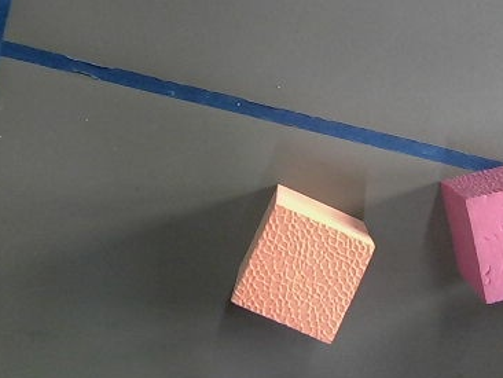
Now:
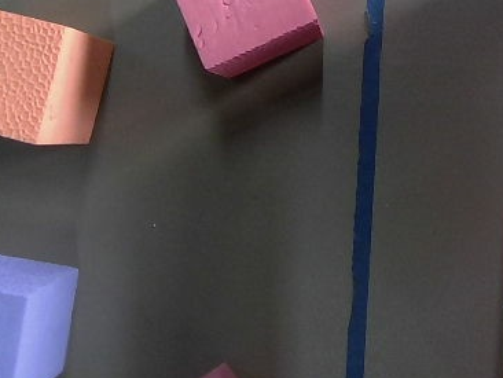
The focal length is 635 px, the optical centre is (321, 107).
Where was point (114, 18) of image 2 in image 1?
[368, 200]
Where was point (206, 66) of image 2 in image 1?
[488, 300]
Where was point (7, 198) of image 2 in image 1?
[240, 342]
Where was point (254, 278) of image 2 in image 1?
out of view
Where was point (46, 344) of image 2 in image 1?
out of view
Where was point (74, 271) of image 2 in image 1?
out of view
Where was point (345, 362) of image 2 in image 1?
out of view
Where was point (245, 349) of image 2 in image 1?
out of view
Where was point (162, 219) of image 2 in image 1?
out of view
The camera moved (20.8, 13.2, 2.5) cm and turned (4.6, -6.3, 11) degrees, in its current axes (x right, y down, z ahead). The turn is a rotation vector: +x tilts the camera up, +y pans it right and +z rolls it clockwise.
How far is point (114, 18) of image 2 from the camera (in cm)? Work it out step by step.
Match in image 1: (368, 200)
Lens distortion: small
With the camera's turn undone = (368, 200) rotated by (-4.6, 6.3, -11) degrees = (462, 237)
Parallax in x = 462 − 114 = 348 px
Pixels from centre = 462 − 321 = 141 px
Depth = (focal length × move right − pixels from centre × move ahead) ÷ parallax = (635 × 20.8 − 141 × 2.5) ÷ 348 = (13208 − 352.5) ÷ 348 = 12855.5 ÷ 348 = 36.9 cm
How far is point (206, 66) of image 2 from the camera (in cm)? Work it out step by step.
Match in image 1: (488, 300)
Lens distortion: small
With the camera's turn undone = (488, 300) rotated by (-4.6, 6.3, -11) degrees = (612, 321)
Parallax in x = 612 − 206 = 406 px
Pixels from centre = 612 − 321 = 291 px
Depth = (focal length × move right − pixels from centre × move ahead) ÷ parallax = (635 × 20.8 − 291 × 2.5) ÷ 406 = (13208 − 727.5) ÷ 406 = 12480.5 ÷ 406 = 30.7 cm
